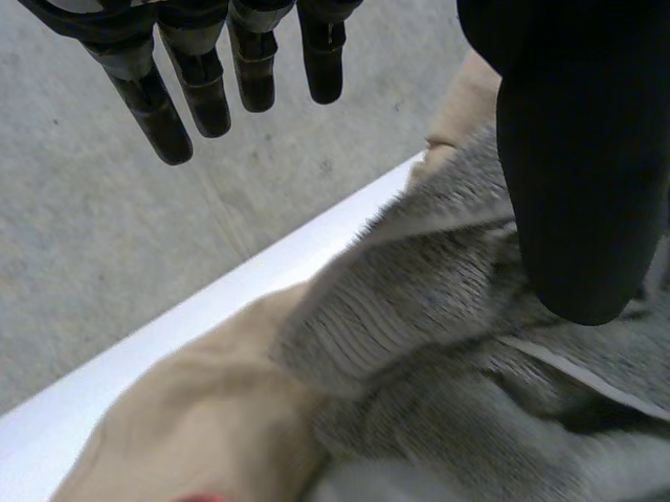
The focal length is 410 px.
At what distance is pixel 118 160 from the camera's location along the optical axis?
632 mm

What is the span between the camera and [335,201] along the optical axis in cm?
79.6

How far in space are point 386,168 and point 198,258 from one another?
410 mm

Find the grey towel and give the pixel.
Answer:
[440, 345]

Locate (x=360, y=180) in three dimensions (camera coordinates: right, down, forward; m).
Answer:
(0.049, -0.147, 0.815)

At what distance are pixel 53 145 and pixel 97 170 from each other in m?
0.064

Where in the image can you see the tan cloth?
(199, 429)

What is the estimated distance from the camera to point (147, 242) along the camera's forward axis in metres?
0.662

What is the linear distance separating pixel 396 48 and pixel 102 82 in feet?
1.735

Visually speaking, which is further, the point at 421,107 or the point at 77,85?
the point at 421,107

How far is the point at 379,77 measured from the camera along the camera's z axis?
801mm

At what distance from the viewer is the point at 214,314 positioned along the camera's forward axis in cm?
56.5

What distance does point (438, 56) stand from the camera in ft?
2.799

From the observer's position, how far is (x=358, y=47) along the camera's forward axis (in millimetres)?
769

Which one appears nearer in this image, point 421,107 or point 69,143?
point 69,143

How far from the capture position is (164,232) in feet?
2.202

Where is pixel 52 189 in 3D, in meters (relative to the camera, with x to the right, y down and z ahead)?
(-0.419, -0.096, 0.604)

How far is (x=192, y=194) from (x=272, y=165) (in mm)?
148
